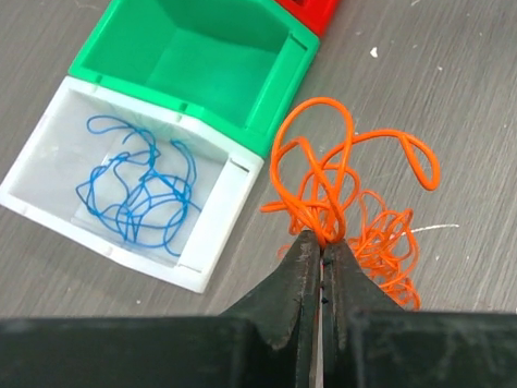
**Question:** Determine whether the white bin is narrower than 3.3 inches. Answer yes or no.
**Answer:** No

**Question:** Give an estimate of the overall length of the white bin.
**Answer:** 7.3 inches

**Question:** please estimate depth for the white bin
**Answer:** 16.2 inches

